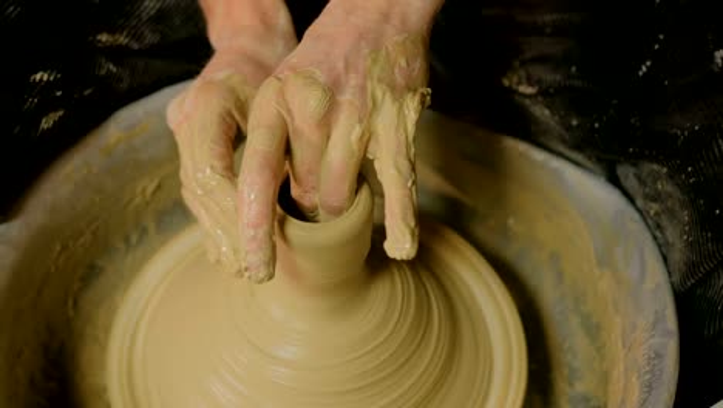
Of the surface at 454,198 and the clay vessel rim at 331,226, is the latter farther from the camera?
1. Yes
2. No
2.
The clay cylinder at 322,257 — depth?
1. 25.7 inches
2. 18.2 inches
1.
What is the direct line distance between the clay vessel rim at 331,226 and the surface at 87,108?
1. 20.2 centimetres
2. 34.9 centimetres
2.
